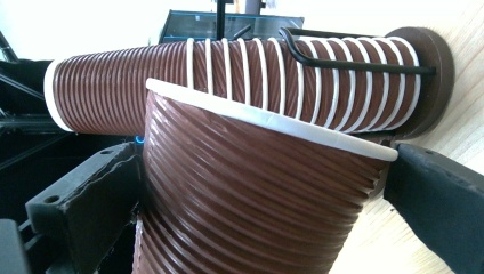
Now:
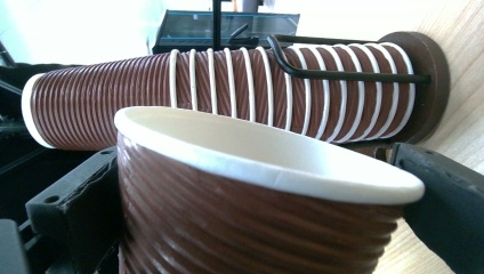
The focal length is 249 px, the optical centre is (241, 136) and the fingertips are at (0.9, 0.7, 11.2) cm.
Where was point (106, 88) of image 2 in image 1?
[126, 72]
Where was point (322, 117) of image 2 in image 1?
[331, 105]
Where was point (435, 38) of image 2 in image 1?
[440, 32]
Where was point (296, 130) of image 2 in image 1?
[305, 118]
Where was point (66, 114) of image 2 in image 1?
[87, 97]
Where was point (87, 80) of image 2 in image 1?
[107, 64]
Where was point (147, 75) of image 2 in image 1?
[165, 61]
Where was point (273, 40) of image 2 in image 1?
[285, 32]
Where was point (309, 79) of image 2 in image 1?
[320, 68]
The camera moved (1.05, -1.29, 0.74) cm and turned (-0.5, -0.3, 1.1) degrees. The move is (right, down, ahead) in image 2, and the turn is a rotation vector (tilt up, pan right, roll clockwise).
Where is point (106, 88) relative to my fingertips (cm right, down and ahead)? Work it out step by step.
In image 1: (126, 72)
Lens distortion: small
Without the rotation = (126, 72) rotated by (0.5, 0.3, -1.1) degrees = (126, 72)
Disparity in x = 126 - 106 = 20 px
Pixels from centre = 126 - 241 = -115 px
Depth = (focal length · move right - pixels from centre · move ahead) / disparity = (249 · 1.05 - (-115) · 0.74) / 20 = (261.45 - (-85.1)) / 20 = 346.55 / 20 = 17.3 cm
Right of the camera = (x - centre x) · depth / focal length = (106 - 241) · 17.3 / 249 = -9.4 cm
Down from the camera = (y - centre y) · depth / focal length = (88 - 136) · 17.3 / 249 = -3.3 cm
From the fingertips = (right, down, depth) - fingertips = (-9.4, -3.3, 17.3) - (0.9, 0.7, 11.2) = (-10.3, -4.0, 6.1) cm
Is that point where the fingertips would close? no
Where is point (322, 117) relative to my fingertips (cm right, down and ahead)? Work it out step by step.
In image 1: (331, 105)
Lens distortion: small
Without the rotation = (331, 105) rotated by (0.5, 0.3, -1.1) degrees = (332, 101)
Disparity in y = 101 - 117 = -16 px
Pixels from centre = 101 - 136 = -35 px
Depth = (focal length · move down - pixels from centre · move ahead) / disparity = (249 · (-1.29) - (-35) · 0.74) / (-16) = (-321.21 - (-25.9)) / (-16) = -295.31 / (-16) = 18.5 cm
Right of the camera = (x - centre x) · depth / focal length = (322 - 241) · 18.5 / 249 = 6.0 cm
Down from the camera = (y - centre y) · depth / focal length = (117 - 136) · 18.5 / 249 = -1.4 cm
From the fingertips = (right, down, depth) - fingertips = (6.0, -1.4, 18.5) - (0.9, 0.7, 11.2) = (5.1, -2.1, 7.3) cm
Is that point where the fingertips would close? no
